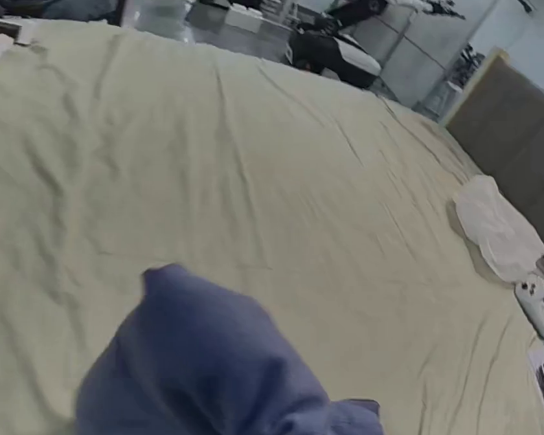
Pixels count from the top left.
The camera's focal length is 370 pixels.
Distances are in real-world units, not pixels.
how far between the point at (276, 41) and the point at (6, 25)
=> 287.0 centimeters
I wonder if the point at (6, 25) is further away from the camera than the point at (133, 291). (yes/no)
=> yes
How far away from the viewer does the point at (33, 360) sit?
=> 23.2 centimeters
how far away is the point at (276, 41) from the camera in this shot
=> 315.4 centimeters
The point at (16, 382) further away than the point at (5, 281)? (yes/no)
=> no
